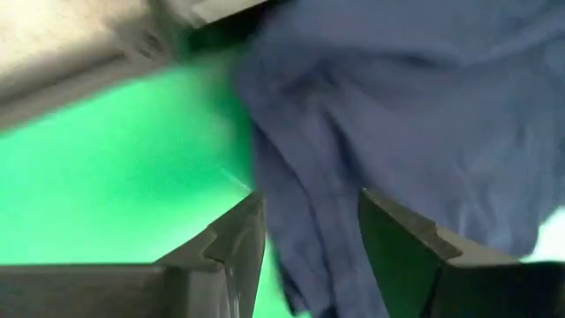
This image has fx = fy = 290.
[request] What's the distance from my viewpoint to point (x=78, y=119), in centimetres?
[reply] 12.1
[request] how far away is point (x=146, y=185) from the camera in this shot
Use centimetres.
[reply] 13.3
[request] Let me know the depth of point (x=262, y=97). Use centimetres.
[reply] 14.1
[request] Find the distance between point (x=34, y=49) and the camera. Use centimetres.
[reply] 11.2
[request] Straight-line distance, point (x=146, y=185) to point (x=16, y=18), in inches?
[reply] 3.2
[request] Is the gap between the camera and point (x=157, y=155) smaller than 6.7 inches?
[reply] yes
